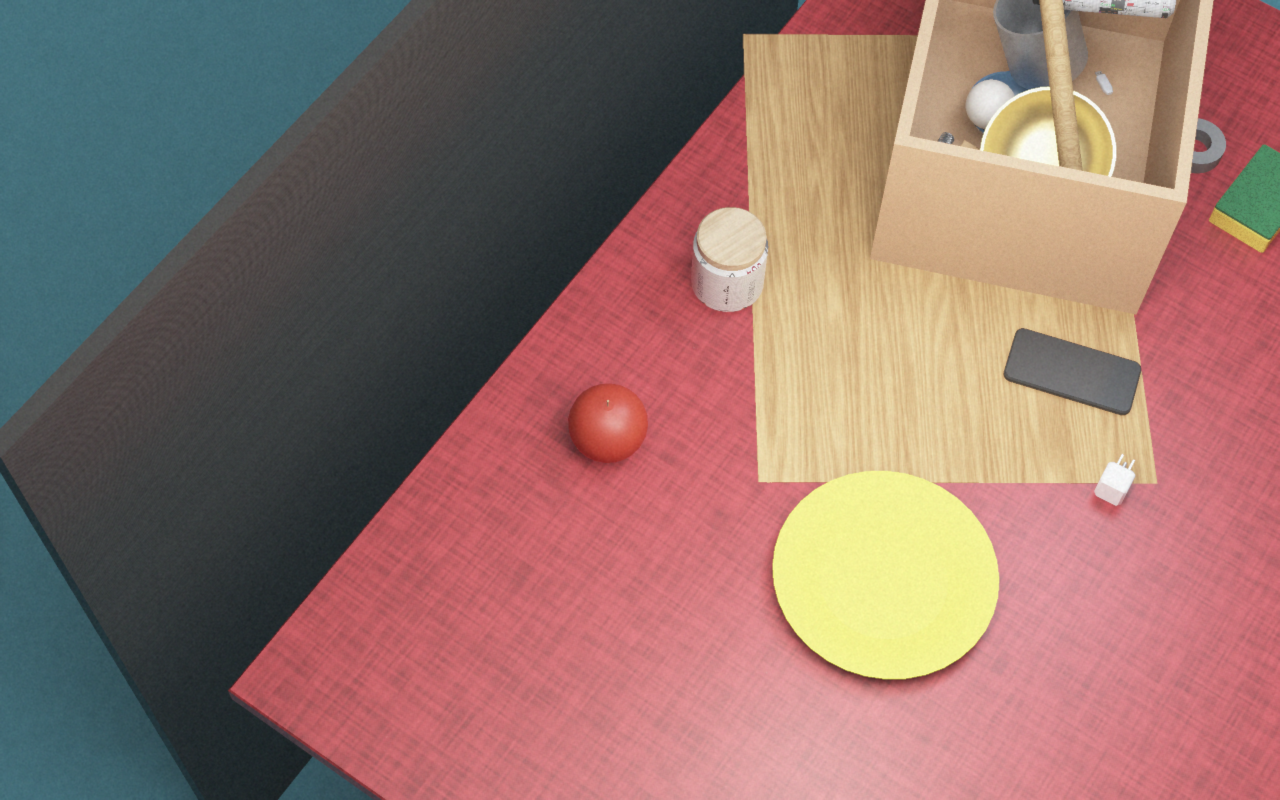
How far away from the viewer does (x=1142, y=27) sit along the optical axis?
2385mm

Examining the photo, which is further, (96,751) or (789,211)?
(96,751)

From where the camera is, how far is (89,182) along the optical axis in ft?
11.118

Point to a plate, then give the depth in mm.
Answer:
(885, 574), 2062 mm

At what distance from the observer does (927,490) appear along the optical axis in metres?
2.092

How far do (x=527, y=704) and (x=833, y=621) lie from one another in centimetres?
32.1

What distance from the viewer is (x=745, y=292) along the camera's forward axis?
2.179 metres

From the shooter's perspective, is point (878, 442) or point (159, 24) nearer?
point (878, 442)

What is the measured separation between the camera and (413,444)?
2598mm

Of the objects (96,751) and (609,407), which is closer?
(609,407)

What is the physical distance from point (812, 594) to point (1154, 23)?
33.20 inches

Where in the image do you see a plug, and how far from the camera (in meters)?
[1115,482], 2.077 meters

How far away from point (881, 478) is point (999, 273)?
28.9 cm

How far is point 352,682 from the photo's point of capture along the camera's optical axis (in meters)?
2.004

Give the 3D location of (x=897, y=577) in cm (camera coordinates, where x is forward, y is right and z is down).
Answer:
(206.1, 26.5, 18.3)

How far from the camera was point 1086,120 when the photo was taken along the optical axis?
7.223 feet

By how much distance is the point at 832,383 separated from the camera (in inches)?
85.53

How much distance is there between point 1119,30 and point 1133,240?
0.409 m

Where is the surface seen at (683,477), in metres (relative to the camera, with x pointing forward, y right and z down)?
(2.117, 0.046, 0.082)
